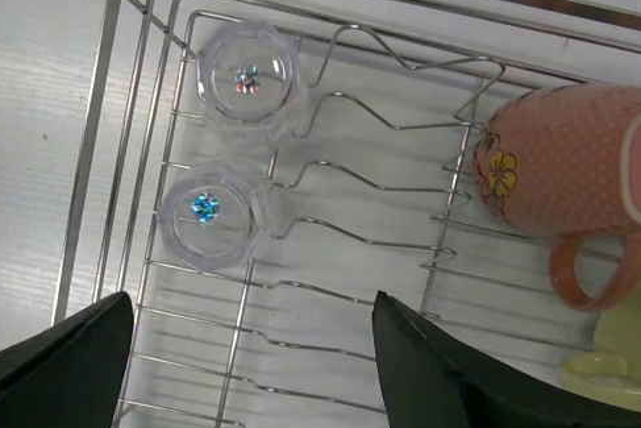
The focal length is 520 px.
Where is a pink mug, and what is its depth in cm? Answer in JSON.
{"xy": [578, 161], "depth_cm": 22.0}
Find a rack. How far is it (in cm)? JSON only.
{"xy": [250, 397], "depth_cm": 35.0}
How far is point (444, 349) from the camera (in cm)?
10.1
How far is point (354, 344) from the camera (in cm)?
34.5
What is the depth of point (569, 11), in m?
0.32
